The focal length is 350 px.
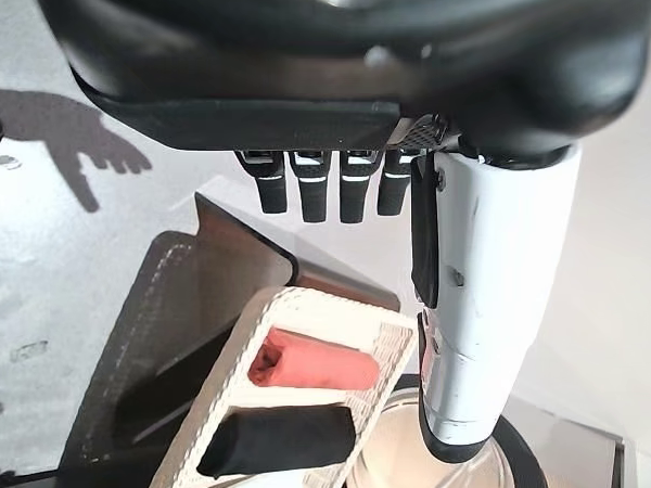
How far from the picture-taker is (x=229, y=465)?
0.908 ft

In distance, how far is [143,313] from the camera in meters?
0.442

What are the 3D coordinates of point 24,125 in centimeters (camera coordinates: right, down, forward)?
(-30.4, -12.0, 36.4)

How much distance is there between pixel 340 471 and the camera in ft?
1.326

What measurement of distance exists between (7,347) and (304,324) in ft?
0.971

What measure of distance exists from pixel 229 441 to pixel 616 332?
1.214 metres

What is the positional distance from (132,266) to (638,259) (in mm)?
1321

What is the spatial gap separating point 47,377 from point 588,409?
1.307 meters

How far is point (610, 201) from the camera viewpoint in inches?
42.60

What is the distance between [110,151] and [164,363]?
0.268m

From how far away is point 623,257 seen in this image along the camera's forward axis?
3.434 ft

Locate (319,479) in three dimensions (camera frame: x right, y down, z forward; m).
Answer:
(-0.007, 0.271, 0.405)

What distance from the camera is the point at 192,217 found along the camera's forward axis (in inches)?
19.06

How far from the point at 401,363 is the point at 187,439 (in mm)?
254

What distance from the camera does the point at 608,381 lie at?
3.333 ft

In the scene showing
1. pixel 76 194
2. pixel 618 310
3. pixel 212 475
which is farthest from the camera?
pixel 618 310

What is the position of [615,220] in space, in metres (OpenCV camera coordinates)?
(0.907, -0.073, 1.069)

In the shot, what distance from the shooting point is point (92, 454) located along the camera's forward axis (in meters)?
0.407

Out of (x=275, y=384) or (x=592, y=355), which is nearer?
(x=275, y=384)

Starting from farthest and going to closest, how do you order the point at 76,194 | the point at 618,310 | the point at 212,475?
1. the point at 618,310
2. the point at 76,194
3. the point at 212,475

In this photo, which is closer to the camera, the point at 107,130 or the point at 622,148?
the point at 107,130

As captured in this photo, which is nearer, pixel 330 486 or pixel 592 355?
pixel 330 486

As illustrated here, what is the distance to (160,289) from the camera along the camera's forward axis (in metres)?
0.455
